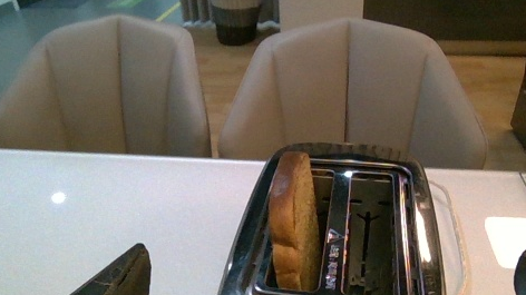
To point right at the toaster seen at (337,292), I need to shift 1.9 centimeters to the right and 15.0 centimeters down.
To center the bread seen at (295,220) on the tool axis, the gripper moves 0.8 centimeters to the left and 12.5 centimeters down.
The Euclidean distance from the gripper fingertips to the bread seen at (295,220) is 21.8 centimeters.
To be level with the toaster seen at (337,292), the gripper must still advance 13.5 centimeters.
